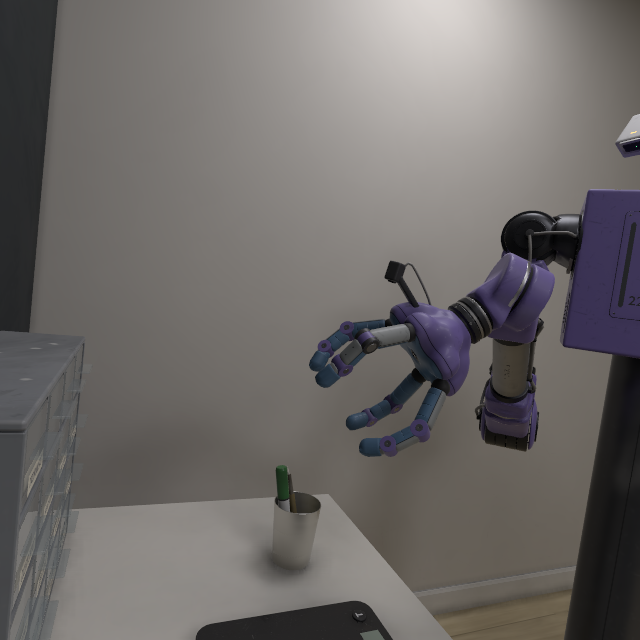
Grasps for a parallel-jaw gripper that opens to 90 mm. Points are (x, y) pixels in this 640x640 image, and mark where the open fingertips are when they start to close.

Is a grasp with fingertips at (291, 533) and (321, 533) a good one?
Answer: No

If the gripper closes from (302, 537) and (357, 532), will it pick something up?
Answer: No

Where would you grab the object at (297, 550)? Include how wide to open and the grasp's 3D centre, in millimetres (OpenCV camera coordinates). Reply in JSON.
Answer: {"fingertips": [[264, 527], [324, 533]], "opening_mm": 89, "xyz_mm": [-37, 308, 665]}

